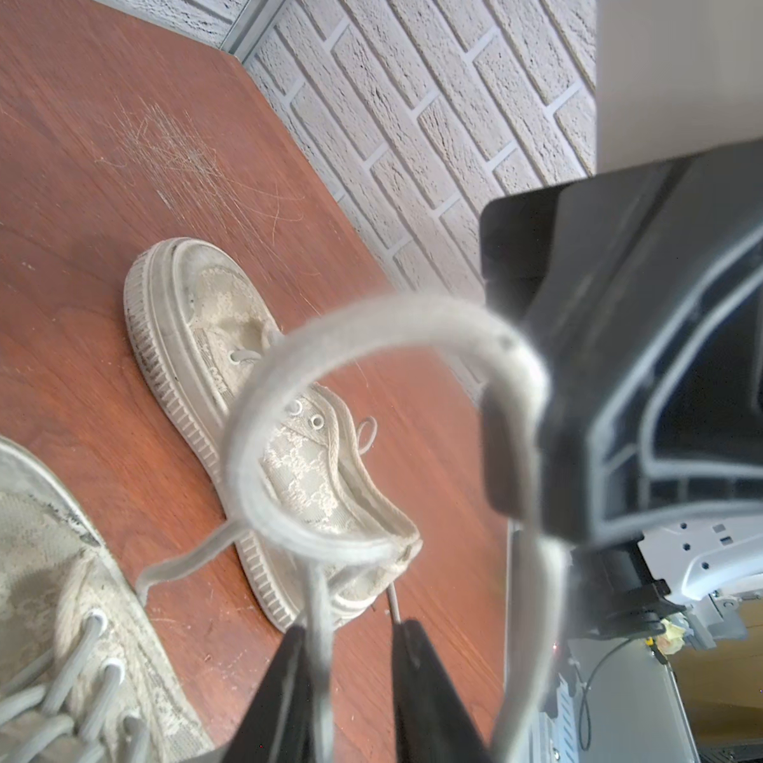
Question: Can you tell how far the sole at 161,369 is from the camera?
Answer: 24.4 cm

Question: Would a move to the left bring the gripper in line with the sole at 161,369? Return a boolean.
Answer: True

